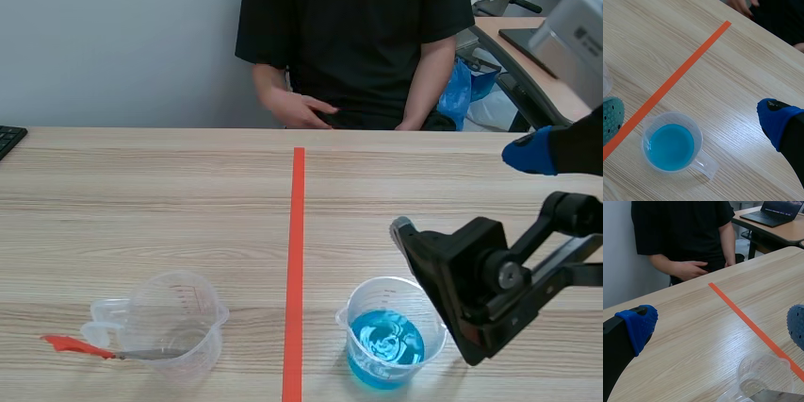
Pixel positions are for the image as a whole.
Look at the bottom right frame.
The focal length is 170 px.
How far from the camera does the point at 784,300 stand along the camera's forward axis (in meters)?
0.534

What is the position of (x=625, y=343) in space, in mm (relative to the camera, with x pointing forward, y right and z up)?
(87, -41, -22)

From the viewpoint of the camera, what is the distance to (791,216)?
1.140 metres

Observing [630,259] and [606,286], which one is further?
[630,259]

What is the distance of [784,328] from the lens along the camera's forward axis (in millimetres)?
447

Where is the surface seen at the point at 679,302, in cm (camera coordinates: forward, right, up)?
(55.8, -8.0, -0.4)

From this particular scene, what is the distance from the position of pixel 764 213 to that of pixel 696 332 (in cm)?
122.7

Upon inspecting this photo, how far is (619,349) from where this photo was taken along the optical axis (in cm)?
8.3

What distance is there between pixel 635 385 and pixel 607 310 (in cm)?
29.9

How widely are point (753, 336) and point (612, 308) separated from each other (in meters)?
0.461

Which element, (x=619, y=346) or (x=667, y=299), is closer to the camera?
(x=619, y=346)

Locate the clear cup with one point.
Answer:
(764, 375)

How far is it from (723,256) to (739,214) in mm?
548

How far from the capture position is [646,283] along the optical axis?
3.450ft

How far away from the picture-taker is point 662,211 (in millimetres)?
762

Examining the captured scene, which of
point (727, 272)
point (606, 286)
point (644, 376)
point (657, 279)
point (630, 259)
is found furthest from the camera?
point (657, 279)

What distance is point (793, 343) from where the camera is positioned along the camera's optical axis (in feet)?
1.341
